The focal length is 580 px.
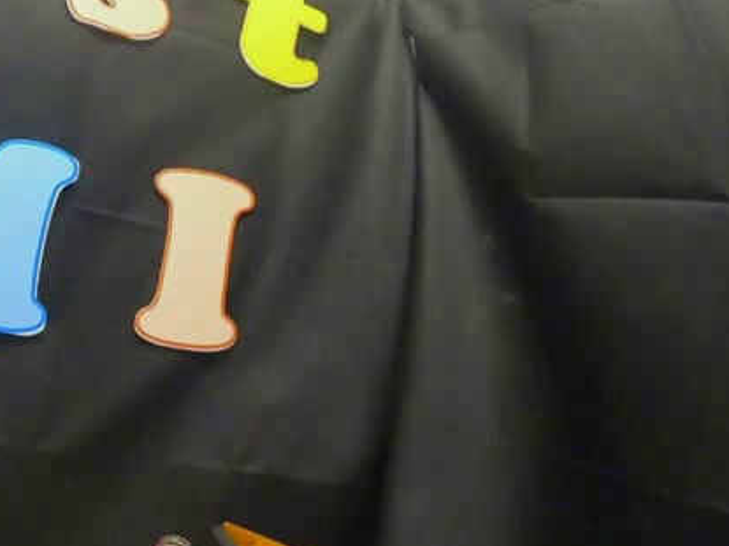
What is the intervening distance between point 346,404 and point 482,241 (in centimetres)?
35.7

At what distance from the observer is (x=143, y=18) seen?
30.96 inches

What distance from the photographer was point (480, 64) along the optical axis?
3.132 feet

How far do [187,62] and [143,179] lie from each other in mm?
252

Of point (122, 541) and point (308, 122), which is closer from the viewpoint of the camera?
point (122, 541)

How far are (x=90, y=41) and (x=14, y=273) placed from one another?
43.0 centimetres

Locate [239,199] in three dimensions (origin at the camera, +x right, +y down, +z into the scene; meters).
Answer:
(-0.187, -0.127, 0.840)

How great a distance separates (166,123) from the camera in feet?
2.568

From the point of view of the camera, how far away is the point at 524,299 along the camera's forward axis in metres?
0.816

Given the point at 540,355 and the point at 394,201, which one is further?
the point at 394,201

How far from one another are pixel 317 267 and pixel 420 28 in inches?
24.23

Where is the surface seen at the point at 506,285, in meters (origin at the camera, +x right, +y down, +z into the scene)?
(0.222, 0.017, 0.845)

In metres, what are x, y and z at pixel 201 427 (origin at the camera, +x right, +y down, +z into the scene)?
(-0.225, 0.254, 0.761)

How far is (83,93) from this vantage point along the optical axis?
704 mm

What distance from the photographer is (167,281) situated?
75.4cm

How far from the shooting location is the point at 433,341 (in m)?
0.856

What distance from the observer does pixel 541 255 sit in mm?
808

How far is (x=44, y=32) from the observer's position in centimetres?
67.5

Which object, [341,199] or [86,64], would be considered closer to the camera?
[86,64]

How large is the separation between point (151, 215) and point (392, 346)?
1.497 ft

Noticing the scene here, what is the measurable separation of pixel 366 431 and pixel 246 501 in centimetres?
22.8
